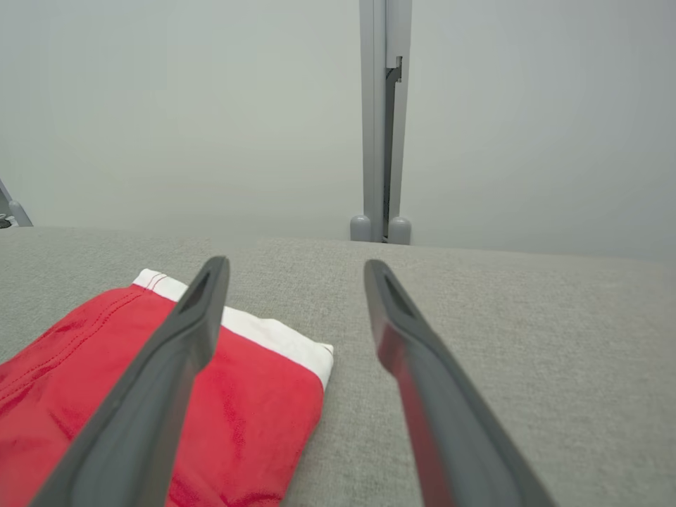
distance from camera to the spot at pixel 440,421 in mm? 63 millimeters.
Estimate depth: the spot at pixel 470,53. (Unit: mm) 475 millimeters.
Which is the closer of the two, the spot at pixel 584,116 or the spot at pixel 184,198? The spot at pixel 584,116.
